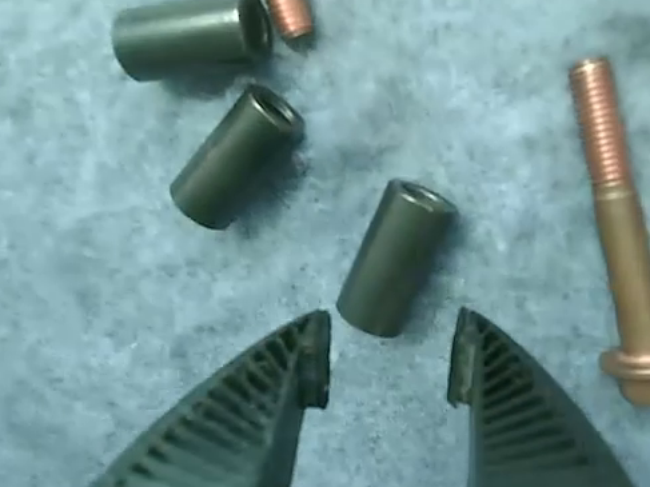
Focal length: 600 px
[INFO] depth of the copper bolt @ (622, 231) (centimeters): 12.3
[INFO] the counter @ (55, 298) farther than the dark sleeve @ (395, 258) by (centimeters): 5.5
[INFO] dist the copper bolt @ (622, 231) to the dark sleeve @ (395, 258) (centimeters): 4.9
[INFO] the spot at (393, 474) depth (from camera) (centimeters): 16.4
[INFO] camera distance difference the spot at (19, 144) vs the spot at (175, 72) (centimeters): 3.4
